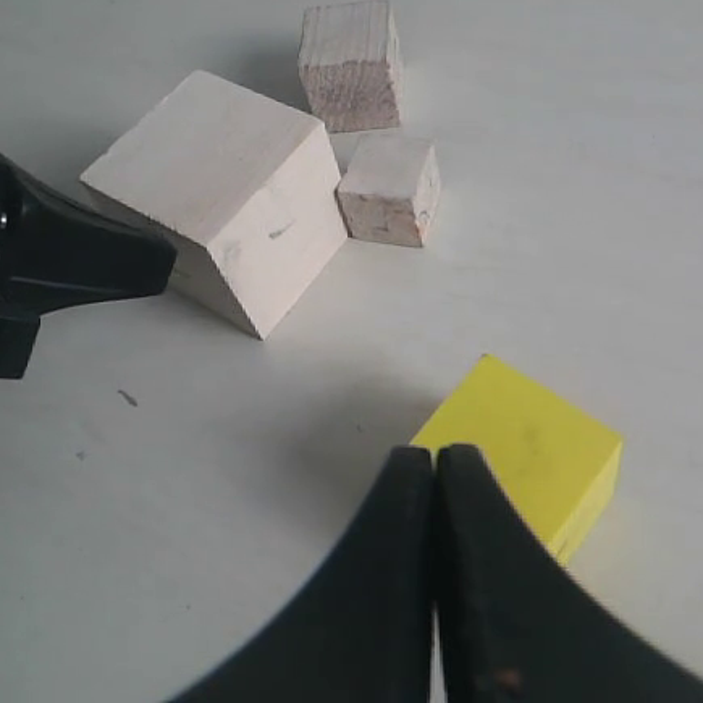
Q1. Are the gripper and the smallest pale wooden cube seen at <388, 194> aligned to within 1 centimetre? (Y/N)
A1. N

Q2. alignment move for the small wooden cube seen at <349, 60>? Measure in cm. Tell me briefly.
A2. Adjust 3.6 centimetres to the left and 3.7 centimetres up.

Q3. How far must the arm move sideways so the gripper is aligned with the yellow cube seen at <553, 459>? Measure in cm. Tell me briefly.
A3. Roughly 4.5 centimetres to the right for the yellow cube seen at <553, 459>.

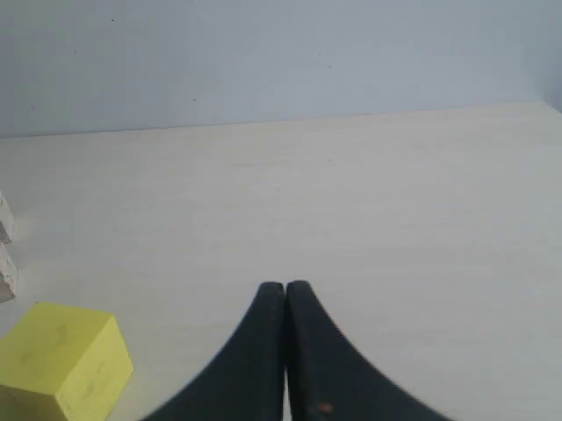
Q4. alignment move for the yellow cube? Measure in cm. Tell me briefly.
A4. Adjust 12.6 centimetres to the left and 10.8 centimetres down.

